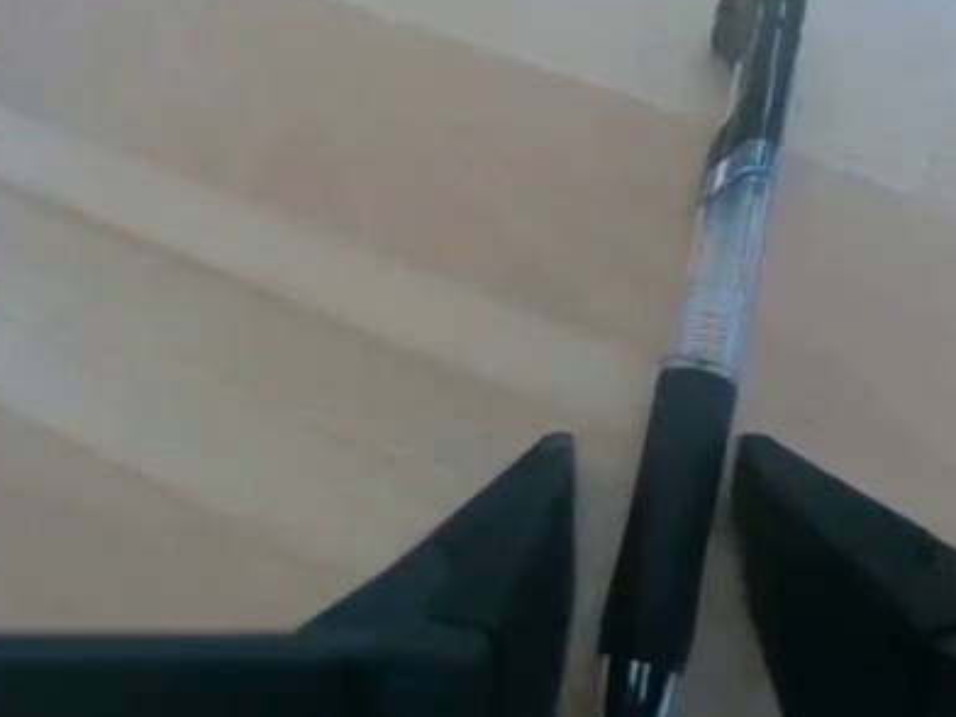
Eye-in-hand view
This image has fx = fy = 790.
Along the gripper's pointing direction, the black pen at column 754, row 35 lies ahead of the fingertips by 51 mm.
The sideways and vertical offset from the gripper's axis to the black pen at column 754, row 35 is 18 mm to the right and 59 mm up.
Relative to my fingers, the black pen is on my right.
